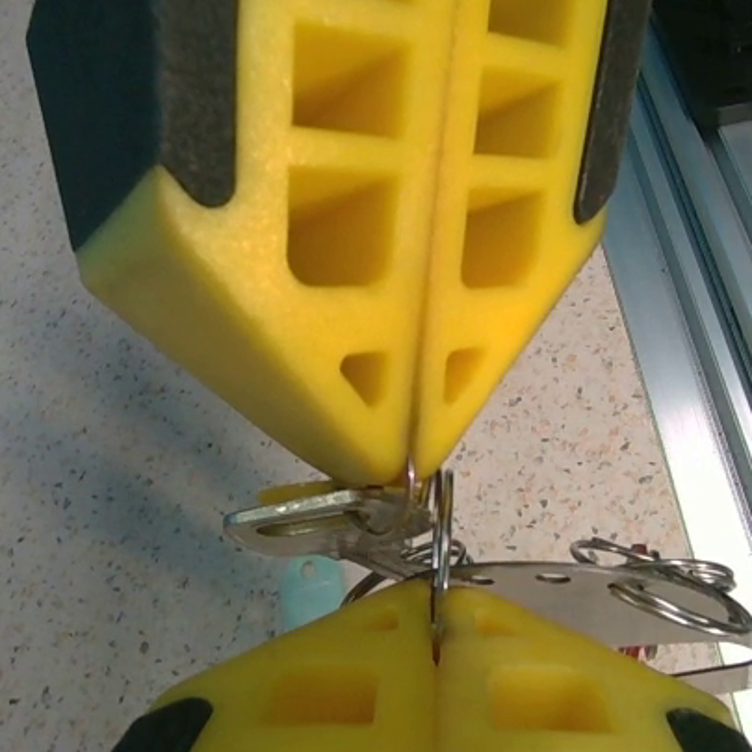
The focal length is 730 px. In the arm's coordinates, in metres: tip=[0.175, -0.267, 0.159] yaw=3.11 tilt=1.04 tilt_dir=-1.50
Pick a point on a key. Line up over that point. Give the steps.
Key: pixel (303, 518)
Spot straight below the gripper: (527, 737)
Error right in the picture ≈ -0.013 m
Error up in the picture ≈ 0.010 m
Picture right, in the arm's axes = (cos(yaw), sin(yaw)) = (cos(3.11), sin(3.11)) = (-1.000, 0.032)
Picture up, in the arm's axes = (-sin(yaw), cos(yaw)) = (-0.032, -1.000)
Move = error right × picture right + error up × picture up = -0.013 × (-1.000, 0.032) + 0.010 × (-0.032, -1.000) = (0.013, -0.010) m
Goal = tip + move = (0.175, -0.267) + (0.013, -0.010) = (0.188, -0.277) m
Distance to move = √(0.013² + (-0.010)²) = 0.016 m
Already lined up (within 0.02 m)? 0.016 < 0.02, so yes
